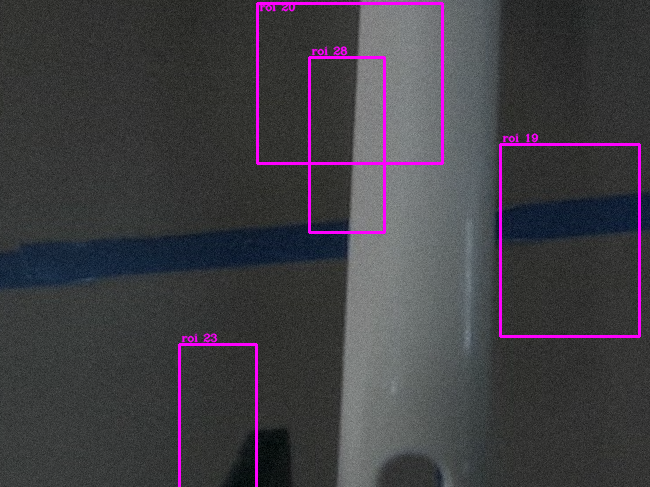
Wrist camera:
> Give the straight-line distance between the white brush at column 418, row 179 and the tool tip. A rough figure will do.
7 cm from the fingertips.
